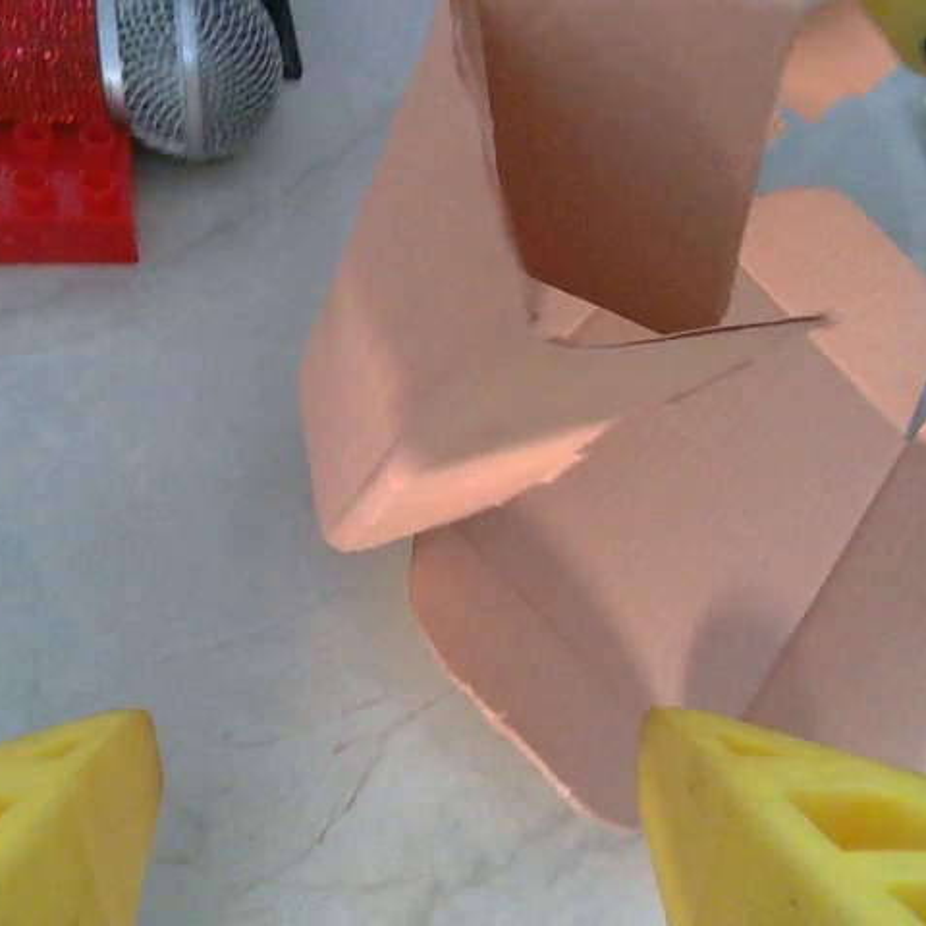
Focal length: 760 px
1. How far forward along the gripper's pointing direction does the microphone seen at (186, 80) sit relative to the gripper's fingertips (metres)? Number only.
0.149
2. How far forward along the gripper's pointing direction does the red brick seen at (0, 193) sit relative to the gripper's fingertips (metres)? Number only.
0.135
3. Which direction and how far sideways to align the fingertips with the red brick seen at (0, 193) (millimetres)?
left: 100
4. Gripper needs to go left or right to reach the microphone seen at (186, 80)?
left
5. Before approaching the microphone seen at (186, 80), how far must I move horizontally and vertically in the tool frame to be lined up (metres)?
left: 0.053; up: 0.077
